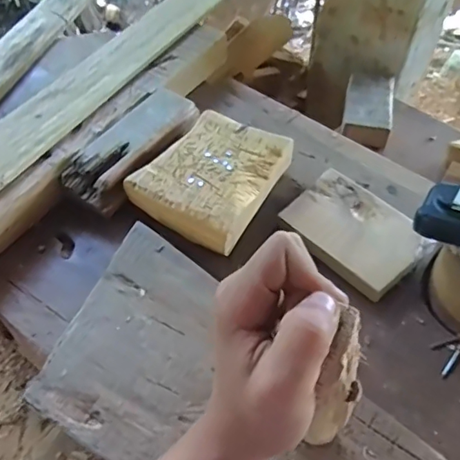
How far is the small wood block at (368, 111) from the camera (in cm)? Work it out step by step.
Edges: (378, 74), (361, 144)
Actual size ≈ 10.0 cm
Size in pixels = √((378 − 361)² + (144 − 74)²) = 72 px
Focal length ≈ 500 px
Distance = focal length × actual size ÷ size in pixels = 500 × 10.0 ÷ 72 = 69.4 cm
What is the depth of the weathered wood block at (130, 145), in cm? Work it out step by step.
Edges: (176, 93), (80, 199)
Actual size ≈ 14.5 cm
Size in pixels = √((176 − 80)² + (199 − 93)²) = 143 px
Distance = focal length × actual size ÷ size in pixels = 500 × 14.5 ÷ 143 = 50.7 cm
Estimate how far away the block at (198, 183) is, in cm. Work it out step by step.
Edges: (240, 122), (169, 228)
Actual size ≈ 12.2 cm
Size in pixels = √((240 − 169)² + (228 − 122)²) = 128 px
Distance = focal length × actual size ÷ size in pixels = 500 × 12.2 ÷ 128 = 47.7 cm
